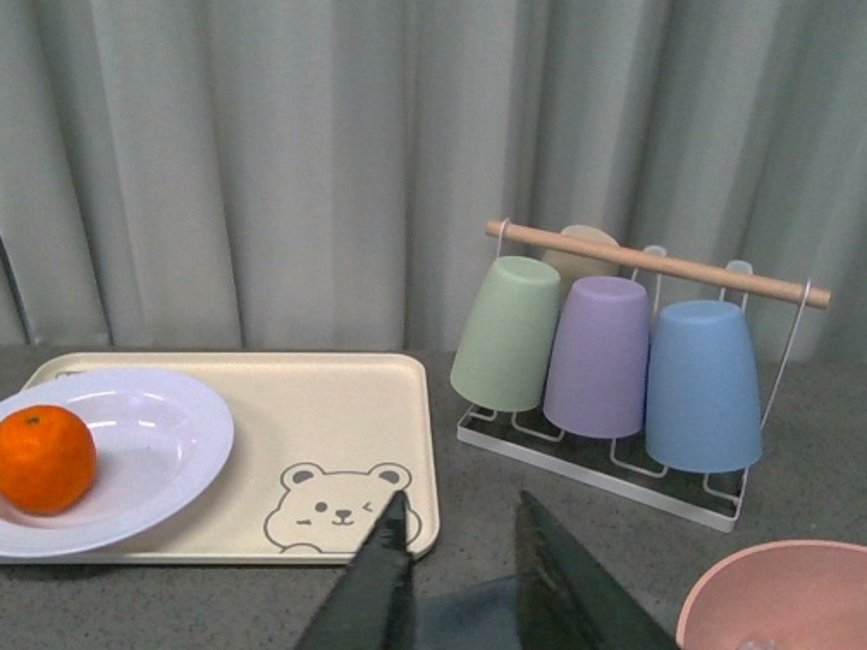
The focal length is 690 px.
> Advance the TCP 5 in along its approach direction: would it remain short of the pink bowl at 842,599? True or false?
True.
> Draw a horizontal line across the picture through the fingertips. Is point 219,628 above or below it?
Below.
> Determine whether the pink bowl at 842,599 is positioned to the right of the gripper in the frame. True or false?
True.
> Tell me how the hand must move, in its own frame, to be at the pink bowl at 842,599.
9.7 in right, 9.5 in down, 7.3 in forward.
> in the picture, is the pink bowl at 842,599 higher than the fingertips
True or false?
False.
